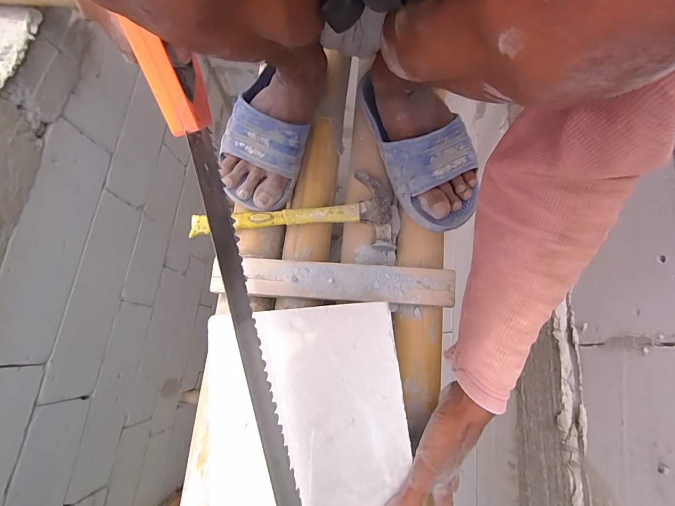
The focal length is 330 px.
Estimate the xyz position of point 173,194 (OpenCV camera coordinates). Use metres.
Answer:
(-0.630, -0.224, 1.281)

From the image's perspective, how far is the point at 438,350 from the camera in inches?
16.66

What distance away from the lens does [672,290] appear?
36.7 centimetres

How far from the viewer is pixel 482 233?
0.323 meters

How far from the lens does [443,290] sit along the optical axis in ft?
1.343

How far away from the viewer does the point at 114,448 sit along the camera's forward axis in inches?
44.11

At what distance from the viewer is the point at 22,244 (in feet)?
2.417

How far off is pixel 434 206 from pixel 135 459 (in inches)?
56.96

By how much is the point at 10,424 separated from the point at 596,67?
45.23 inches

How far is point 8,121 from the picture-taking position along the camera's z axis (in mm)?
686

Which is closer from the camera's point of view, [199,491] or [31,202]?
[199,491]

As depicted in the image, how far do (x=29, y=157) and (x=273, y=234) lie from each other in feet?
2.176

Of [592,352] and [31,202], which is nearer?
[592,352]

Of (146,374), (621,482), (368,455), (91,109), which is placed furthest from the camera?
(146,374)

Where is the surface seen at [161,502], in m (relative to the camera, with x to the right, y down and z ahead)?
(-0.769, 1.090, 1.454)

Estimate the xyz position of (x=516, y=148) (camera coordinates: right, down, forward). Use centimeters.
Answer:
(13.7, -8.0, 25.4)

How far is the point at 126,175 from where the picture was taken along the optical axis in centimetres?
103.8

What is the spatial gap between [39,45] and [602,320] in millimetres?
1183

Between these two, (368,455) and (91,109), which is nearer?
(368,455)

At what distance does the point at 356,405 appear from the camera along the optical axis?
13.30 inches

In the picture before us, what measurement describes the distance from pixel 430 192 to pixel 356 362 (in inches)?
9.25

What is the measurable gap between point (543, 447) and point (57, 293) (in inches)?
43.36

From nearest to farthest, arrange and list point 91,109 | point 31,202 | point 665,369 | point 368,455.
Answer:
1. point 368,455
2. point 665,369
3. point 31,202
4. point 91,109
